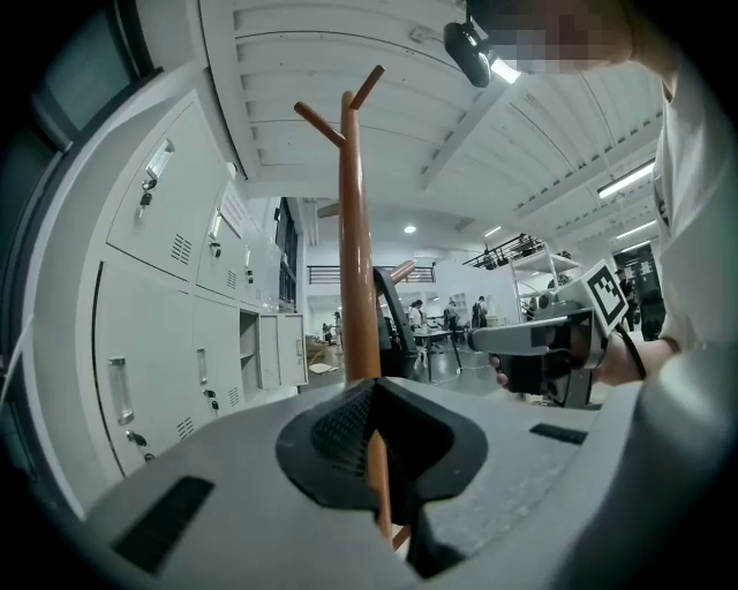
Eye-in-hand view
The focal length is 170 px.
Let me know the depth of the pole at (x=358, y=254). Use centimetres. 16.0
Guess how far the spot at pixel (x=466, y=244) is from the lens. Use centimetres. 480.1
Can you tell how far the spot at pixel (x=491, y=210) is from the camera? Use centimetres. 222.8
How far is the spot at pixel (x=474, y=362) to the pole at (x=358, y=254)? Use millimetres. 3910
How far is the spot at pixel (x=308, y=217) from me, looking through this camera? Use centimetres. 516.4
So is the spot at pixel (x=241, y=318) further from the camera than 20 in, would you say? Yes
